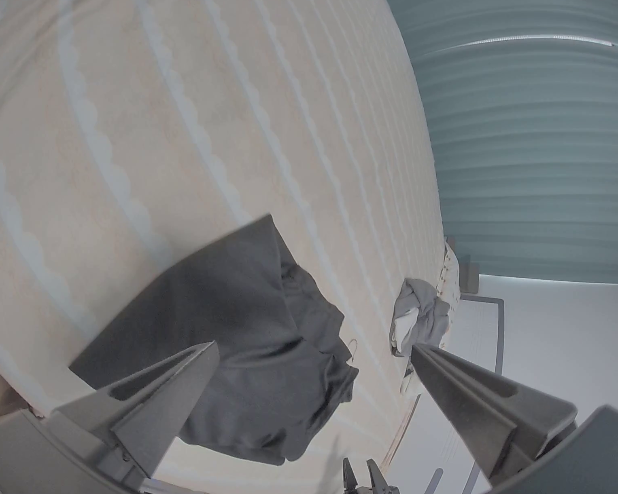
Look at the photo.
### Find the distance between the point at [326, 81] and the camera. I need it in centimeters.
~27.6 centimeters

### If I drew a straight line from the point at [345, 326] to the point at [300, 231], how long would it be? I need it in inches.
~7.5 inches

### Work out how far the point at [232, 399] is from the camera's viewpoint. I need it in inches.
~6.7 inches

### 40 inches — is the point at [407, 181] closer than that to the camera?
yes

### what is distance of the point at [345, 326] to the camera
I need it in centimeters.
~33.8 centimeters

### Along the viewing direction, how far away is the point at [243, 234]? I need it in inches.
~7.3 inches

